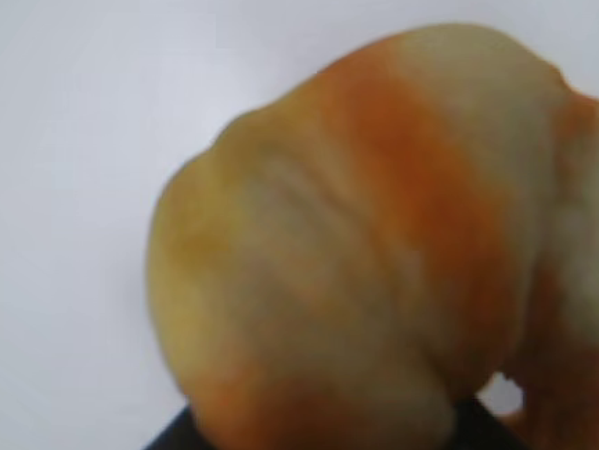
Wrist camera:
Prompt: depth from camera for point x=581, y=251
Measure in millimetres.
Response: Somewhere near 111 mm.

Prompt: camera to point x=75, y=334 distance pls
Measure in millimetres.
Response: Its depth is about 216 mm.

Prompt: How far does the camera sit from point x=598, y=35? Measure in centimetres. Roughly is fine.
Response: I'd say 21 cm.

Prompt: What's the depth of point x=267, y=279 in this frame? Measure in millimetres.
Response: The depth is 81 mm.

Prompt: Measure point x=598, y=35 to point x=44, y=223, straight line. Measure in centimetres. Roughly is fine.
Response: Around 18 cm, point to point.

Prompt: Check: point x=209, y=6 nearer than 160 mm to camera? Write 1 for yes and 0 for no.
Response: 0

